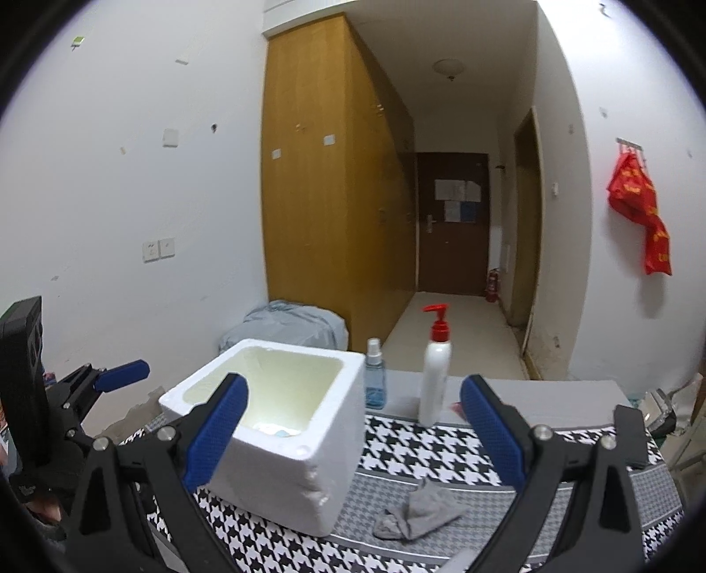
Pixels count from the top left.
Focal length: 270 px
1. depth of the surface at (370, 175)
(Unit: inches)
67.2 in
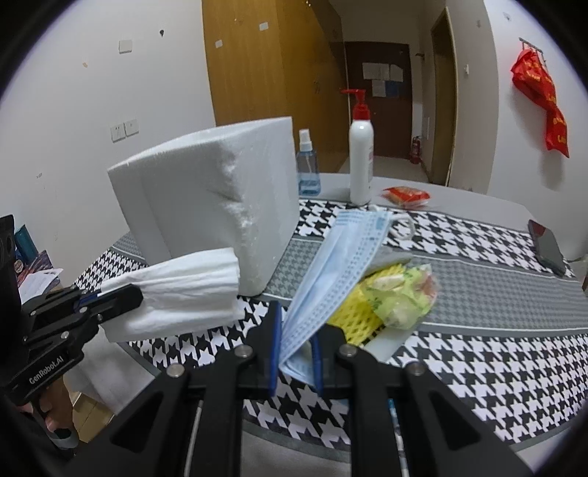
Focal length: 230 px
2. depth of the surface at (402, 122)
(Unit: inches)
115.1 in
